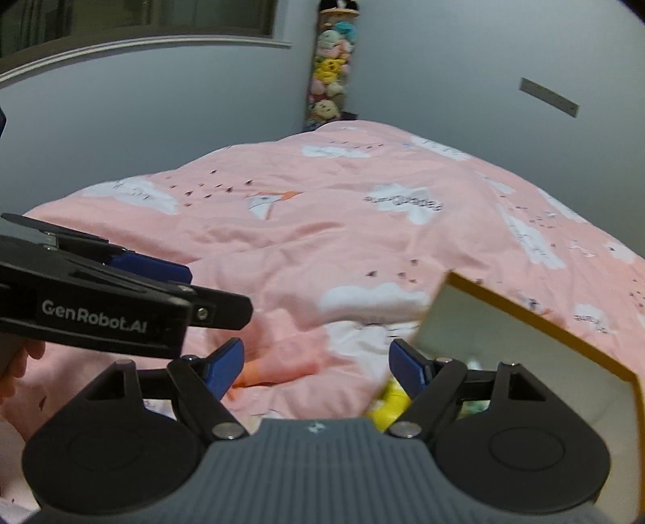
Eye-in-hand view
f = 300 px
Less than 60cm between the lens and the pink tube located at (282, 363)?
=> Yes.
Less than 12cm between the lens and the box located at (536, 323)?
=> No.
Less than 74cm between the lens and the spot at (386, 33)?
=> No.
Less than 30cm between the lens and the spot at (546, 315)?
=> No.
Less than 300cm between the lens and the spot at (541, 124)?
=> Yes.
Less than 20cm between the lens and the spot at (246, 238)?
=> No.
